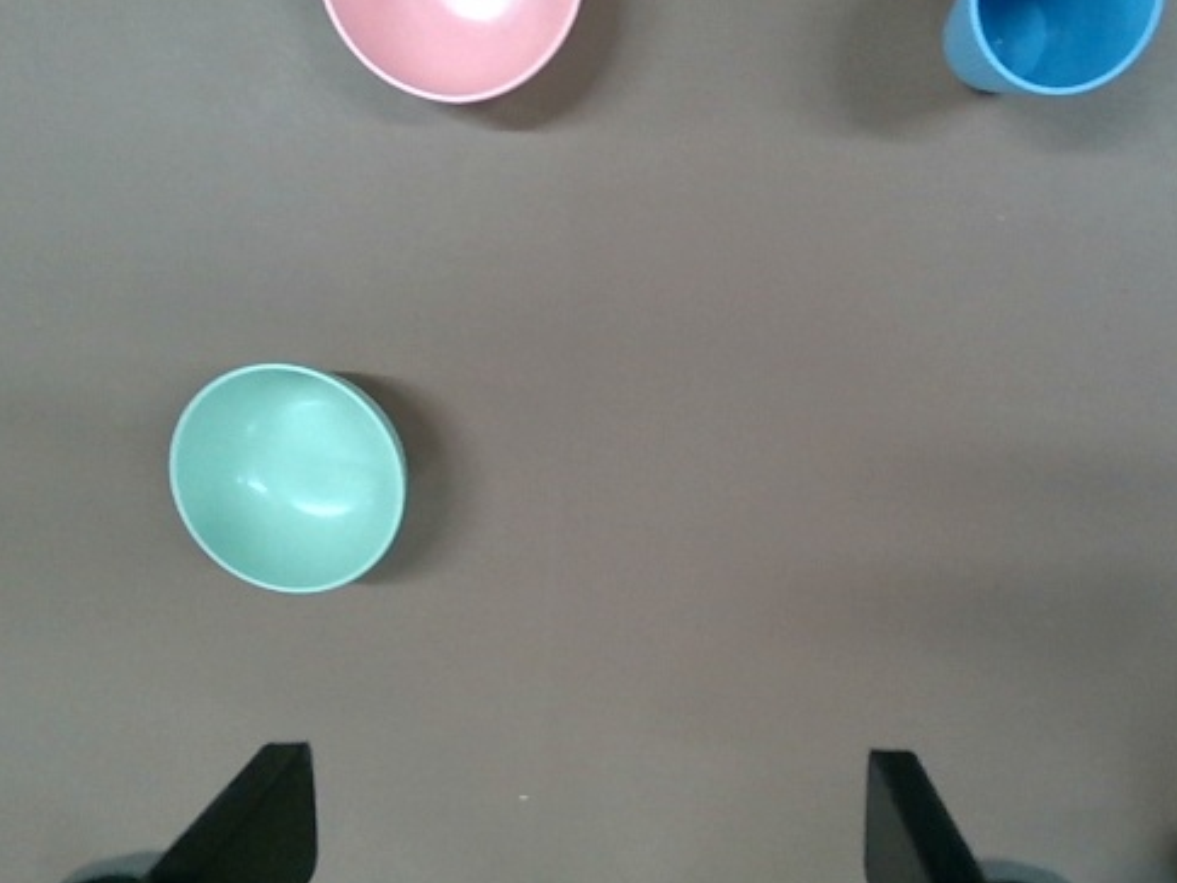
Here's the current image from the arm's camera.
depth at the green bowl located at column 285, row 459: 58.5 cm.
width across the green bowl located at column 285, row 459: 13.3 cm.
